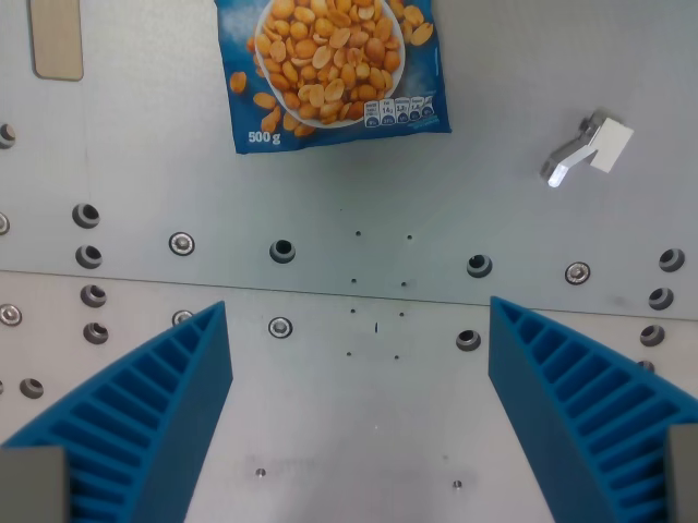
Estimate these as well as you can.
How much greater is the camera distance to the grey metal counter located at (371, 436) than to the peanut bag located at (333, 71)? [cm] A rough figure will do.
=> 17cm
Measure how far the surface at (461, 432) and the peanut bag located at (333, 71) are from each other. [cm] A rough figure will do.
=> 32cm
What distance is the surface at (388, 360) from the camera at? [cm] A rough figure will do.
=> 54cm
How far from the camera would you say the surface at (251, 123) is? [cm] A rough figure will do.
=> 43cm
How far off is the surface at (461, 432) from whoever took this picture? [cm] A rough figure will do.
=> 57cm
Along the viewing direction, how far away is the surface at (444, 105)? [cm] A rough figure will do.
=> 42cm
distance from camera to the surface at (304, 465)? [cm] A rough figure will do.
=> 58cm
